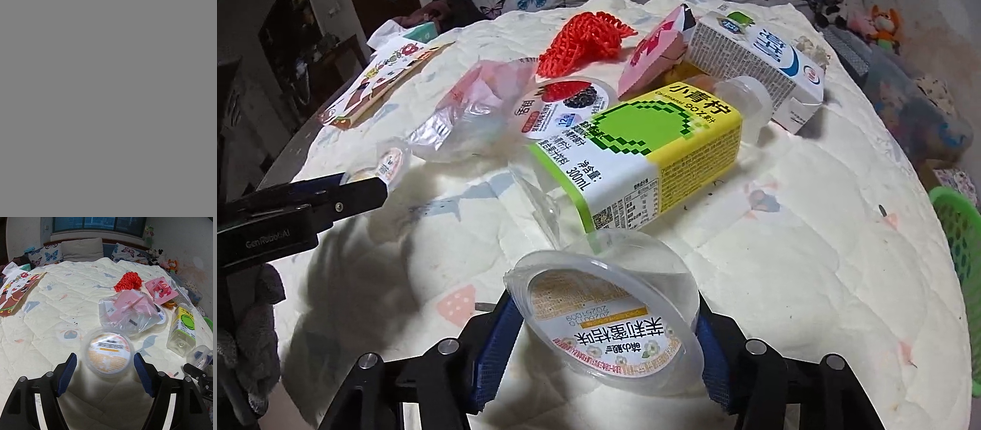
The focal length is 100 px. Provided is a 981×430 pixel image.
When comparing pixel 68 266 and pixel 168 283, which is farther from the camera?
pixel 68 266

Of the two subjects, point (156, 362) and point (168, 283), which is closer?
point (156, 362)

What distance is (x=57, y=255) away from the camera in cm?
108.2

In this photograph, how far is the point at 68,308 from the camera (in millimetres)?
212

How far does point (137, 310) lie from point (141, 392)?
130mm

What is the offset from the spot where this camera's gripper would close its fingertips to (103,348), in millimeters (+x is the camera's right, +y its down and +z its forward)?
(0, -10, -3)

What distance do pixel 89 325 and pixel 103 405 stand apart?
13.7cm

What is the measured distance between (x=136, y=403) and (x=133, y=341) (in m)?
0.106

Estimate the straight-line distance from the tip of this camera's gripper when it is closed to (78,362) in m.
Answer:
0.043

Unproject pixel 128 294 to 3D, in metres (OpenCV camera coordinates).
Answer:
(0.040, -0.054, 0.176)

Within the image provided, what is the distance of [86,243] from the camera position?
106.9cm

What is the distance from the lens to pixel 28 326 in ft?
0.548

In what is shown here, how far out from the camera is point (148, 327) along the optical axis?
16.1 centimetres

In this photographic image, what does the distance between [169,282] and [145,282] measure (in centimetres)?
12.0

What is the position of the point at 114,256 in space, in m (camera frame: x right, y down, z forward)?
(0.116, -1.001, 1.275)

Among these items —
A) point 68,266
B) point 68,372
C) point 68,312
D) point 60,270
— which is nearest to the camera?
point 68,372

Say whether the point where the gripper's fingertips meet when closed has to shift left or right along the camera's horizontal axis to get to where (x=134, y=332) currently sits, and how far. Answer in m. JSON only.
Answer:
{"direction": "right", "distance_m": 0.046}

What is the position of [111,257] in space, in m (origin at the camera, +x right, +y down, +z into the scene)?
(0.081, -1.012, 1.300)

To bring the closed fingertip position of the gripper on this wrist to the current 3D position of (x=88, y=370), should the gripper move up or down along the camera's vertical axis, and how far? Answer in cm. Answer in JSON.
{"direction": "down", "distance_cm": 2.6}

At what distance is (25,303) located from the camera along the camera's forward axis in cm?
20.9

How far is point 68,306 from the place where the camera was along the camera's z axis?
216 mm

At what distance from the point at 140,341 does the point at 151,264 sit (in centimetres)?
169.2

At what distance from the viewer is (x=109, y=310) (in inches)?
6.88

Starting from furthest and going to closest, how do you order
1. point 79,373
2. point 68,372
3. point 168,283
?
1. point 168,283
2. point 79,373
3. point 68,372

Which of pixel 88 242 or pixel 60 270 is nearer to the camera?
pixel 60 270

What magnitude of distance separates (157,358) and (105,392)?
4.09 inches

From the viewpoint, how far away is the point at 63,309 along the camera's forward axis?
0.688 ft
